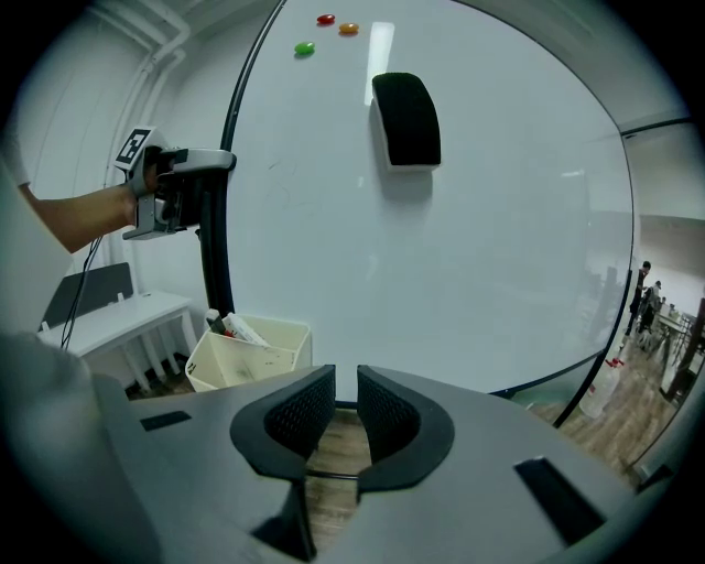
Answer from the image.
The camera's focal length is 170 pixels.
estimated depth of the spot at (230, 306) (centimeters): 21.3
closer to camera (the spot at (479, 246) vs the spot at (307, 413)): spot at (307, 413)
depth reading for the spot at (269, 302) (centimeters): 20.8
the spot at (409, 294) depth estimate (centimeters): 18.9
lens-to-spot at (212, 279) distance (centimeters): 20.3
camera-to-spot at (232, 255) distance (centimeters): 19.8
